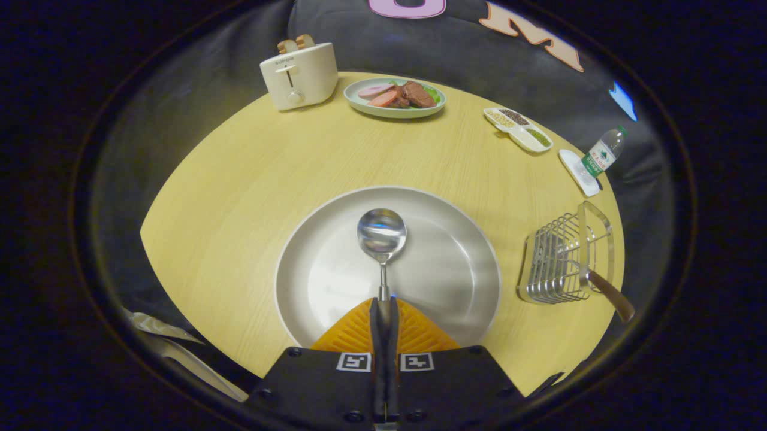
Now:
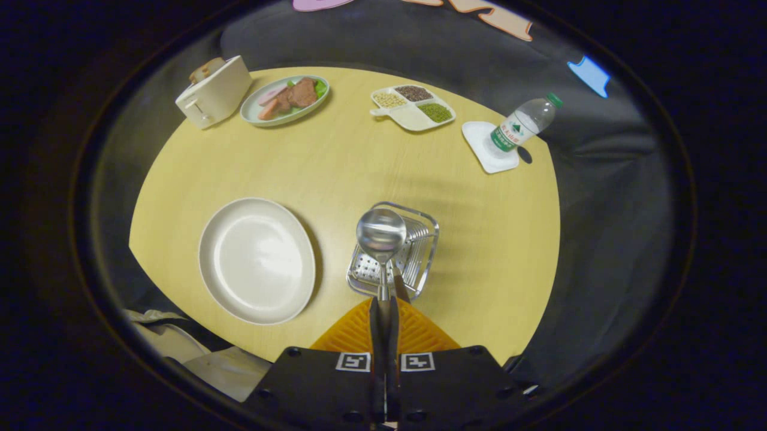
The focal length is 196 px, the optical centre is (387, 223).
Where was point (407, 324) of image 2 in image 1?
on the gripper
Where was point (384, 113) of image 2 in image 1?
[506, 130]
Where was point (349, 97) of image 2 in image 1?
[462, 110]
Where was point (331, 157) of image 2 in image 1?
[471, 163]
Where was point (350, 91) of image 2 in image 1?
[460, 106]
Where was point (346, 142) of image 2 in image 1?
[480, 150]
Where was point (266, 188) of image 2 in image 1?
[397, 183]
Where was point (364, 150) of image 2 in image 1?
[499, 162]
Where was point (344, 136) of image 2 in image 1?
[476, 145]
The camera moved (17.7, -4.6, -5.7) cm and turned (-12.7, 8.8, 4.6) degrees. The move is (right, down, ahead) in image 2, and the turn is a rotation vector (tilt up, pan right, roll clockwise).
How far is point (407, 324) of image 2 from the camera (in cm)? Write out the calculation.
Match in image 1: it moves with the camera, so can't triangulate
Depth by eye ≈ 10.0 cm
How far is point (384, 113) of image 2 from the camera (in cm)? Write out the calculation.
Match in image 1: (506, 130)
Lens distortion: too large to triangulate
Depth by eye ≈ 33.4 cm
